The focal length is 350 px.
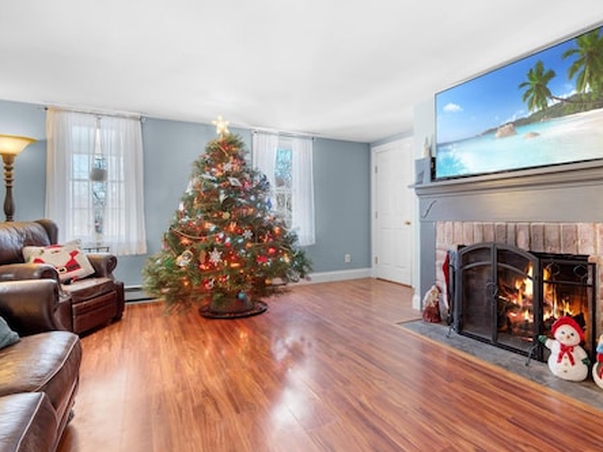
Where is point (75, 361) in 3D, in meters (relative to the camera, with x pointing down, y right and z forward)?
(0.60, -1.00, 1.64)

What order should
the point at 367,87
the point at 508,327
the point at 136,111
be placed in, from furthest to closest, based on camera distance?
the point at 136,111 > the point at 367,87 > the point at 508,327

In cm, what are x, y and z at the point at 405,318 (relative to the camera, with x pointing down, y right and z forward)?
(89, 101, 331)

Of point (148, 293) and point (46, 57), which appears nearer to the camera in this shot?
point (46, 57)

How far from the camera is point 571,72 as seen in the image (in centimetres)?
206

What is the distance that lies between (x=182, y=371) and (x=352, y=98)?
289 centimetres

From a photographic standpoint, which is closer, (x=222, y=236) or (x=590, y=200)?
(x=590, y=200)

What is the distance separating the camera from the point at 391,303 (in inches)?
154

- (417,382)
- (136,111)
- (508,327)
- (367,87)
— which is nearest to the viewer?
(417,382)

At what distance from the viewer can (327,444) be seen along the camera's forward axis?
1533mm

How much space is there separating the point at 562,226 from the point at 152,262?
346cm

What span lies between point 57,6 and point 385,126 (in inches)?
143

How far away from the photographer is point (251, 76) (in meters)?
3.04

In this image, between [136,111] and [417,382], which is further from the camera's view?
[136,111]

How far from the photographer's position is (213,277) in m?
3.38

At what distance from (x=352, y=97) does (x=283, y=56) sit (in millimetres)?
1086

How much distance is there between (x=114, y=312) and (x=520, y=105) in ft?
12.6

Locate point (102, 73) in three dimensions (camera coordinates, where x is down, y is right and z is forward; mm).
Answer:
(-1310, -1693, 3044)

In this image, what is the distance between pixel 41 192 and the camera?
3938 millimetres

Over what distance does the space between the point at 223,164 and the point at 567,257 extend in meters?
3.04

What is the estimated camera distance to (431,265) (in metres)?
3.32

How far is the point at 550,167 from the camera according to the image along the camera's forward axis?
2.20 meters

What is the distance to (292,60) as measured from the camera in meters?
2.73
